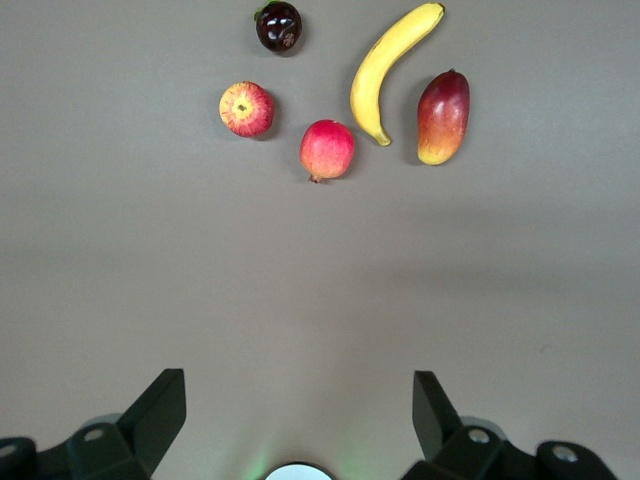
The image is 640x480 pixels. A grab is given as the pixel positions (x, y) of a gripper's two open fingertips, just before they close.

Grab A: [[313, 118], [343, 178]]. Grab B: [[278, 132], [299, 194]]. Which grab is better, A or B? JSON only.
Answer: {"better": "A", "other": "misses"}

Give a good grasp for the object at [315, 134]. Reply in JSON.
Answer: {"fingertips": [[298, 133], [355, 166]]}

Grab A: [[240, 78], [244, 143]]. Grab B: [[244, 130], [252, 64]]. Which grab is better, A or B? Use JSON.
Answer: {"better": "A", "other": "finger_hits_object"}

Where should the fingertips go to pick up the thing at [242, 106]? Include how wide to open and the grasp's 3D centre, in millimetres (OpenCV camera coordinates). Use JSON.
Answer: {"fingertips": [[238, 141], [261, 79]], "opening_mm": 90, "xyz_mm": [-102, -185, 539]}

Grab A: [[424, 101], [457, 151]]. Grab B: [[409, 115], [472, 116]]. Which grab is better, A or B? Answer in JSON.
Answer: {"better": "B", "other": "finger_hits_object"}

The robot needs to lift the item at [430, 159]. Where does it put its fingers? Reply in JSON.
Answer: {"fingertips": [[409, 121], [473, 116]]}

